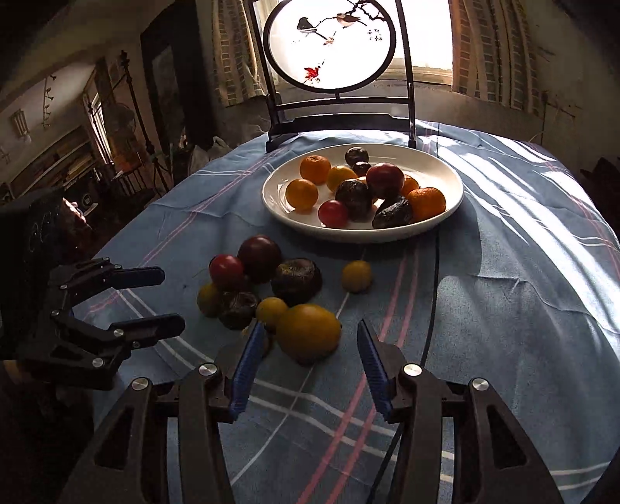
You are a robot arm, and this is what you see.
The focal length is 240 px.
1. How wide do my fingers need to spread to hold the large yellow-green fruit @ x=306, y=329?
0.041 m
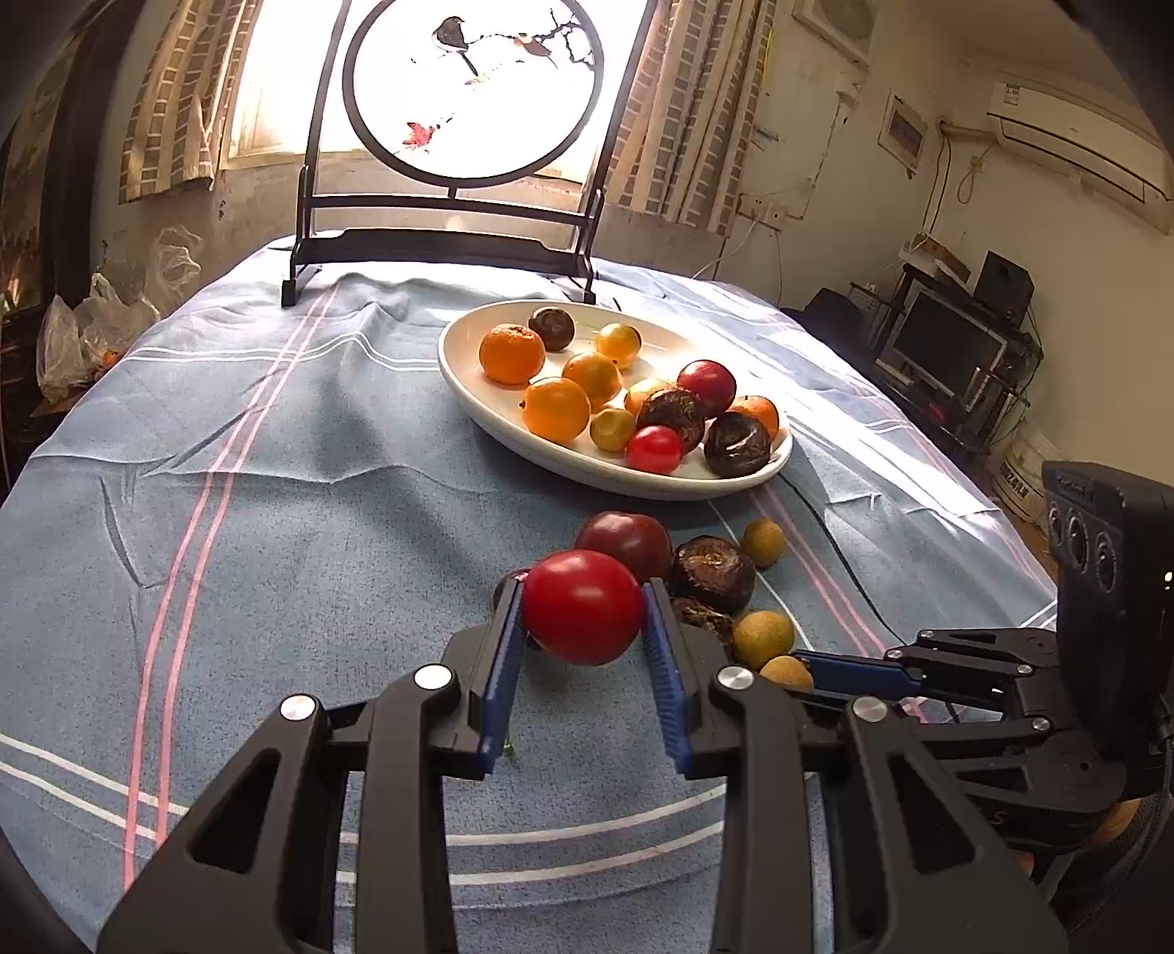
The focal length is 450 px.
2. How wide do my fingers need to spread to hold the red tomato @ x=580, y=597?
0.031 m
